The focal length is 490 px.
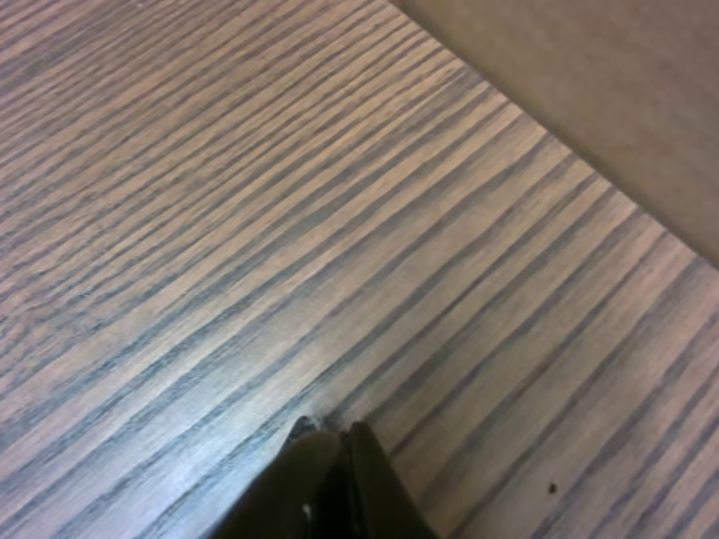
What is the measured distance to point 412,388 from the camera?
0.108m

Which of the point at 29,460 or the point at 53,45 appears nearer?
the point at 29,460

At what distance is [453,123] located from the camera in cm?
13.2

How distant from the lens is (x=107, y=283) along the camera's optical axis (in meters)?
0.113

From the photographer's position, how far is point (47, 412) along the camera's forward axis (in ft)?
0.338

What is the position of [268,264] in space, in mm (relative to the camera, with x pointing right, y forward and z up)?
(-22, 116, 1)

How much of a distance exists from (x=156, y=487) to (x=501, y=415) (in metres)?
0.075

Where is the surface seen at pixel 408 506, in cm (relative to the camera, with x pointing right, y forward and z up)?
(0.6, 6.3, -3.1)

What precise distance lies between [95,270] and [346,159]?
68 mm

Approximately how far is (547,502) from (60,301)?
0.117 meters

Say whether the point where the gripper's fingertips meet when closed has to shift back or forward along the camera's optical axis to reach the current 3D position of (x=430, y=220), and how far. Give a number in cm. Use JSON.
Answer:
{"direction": "forward", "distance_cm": 2.7}

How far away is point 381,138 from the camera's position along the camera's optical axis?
0.424 feet

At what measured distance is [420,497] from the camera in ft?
0.331

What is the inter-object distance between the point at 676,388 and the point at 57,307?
143mm

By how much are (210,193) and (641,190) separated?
10.8 centimetres

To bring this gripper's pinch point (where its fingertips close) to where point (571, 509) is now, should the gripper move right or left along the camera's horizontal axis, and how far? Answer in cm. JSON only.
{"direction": "right", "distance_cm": 4.7}

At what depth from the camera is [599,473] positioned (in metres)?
0.104

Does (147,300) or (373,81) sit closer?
(147,300)

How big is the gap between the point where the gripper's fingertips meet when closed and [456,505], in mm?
28

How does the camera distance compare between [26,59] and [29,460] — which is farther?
[26,59]

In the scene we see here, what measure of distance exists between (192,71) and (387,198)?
67 millimetres

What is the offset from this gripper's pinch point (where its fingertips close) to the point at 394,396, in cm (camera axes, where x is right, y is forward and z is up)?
(1.1, 1.3, 0.6)

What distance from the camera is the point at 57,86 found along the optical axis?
131 millimetres

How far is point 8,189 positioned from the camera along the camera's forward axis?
120 millimetres

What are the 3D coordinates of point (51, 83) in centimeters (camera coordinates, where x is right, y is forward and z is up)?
(-8.6, 13.1, 5.2)
